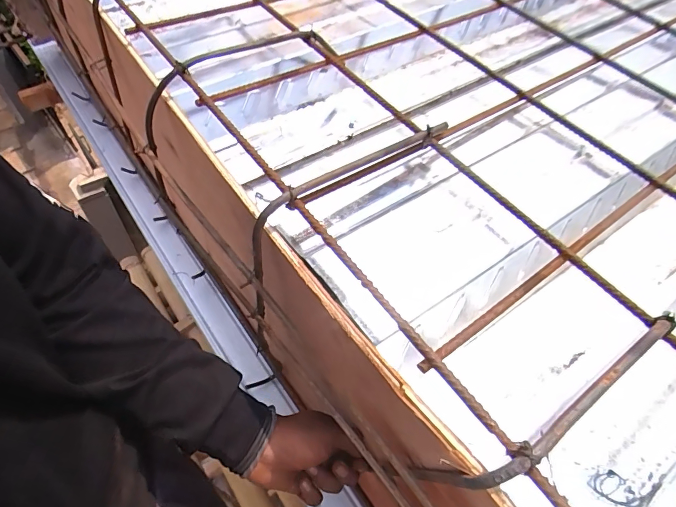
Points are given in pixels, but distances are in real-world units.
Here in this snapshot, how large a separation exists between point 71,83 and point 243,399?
0.990 metres

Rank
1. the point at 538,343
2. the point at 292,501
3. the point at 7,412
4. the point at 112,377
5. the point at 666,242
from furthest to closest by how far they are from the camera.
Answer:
the point at 292,501 > the point at 666,242 > the point at 538,343 > the point at 112,377 > the point at 7,412

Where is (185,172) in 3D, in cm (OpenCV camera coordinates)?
(-19.5, -10.3, 48.4)

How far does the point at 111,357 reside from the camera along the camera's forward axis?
1.053ft

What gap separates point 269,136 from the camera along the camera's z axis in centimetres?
46.5

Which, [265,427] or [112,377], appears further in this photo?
[265,427]

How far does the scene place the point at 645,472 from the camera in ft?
1.036

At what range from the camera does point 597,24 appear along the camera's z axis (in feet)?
2.295

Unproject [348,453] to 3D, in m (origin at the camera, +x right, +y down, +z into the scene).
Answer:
(0.009, 0.205, 0.409)

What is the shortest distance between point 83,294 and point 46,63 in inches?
40.48

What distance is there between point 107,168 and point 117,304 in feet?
2.080

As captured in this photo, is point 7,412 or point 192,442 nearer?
point 7,412

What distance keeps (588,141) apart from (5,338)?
0.514 metres

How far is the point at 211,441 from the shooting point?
35.1cm

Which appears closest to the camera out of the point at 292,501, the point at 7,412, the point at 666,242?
the point at 7,412

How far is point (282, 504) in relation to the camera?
106.8cm

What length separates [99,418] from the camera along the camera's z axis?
0.330 metres

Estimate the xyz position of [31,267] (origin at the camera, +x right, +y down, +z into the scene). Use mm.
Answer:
(-243, 12, 290)

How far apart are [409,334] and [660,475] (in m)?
0.224

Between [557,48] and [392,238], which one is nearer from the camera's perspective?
[392,238]

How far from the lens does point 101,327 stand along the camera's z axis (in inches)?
12.55

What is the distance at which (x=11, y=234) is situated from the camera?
0.276 metres

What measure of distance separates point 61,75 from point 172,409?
103.5cm
